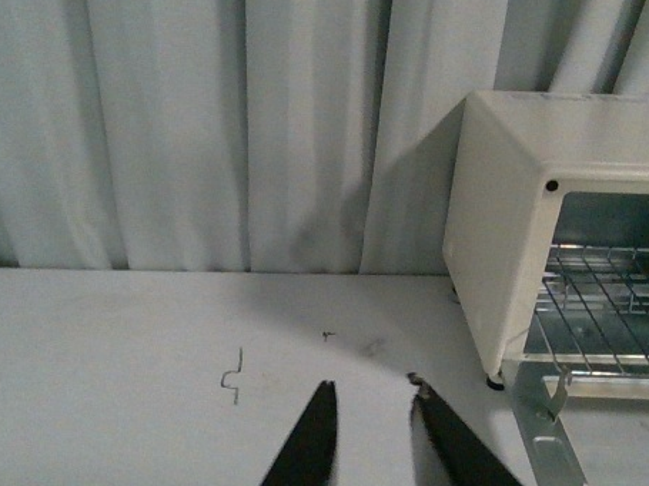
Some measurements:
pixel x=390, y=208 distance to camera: 22.1 inches
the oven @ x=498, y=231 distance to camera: 16.5 inches
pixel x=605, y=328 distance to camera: 19.3 inches
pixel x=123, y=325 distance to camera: 20.6 inches
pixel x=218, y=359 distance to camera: 19.4 inches
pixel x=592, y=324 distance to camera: 19.4 inches
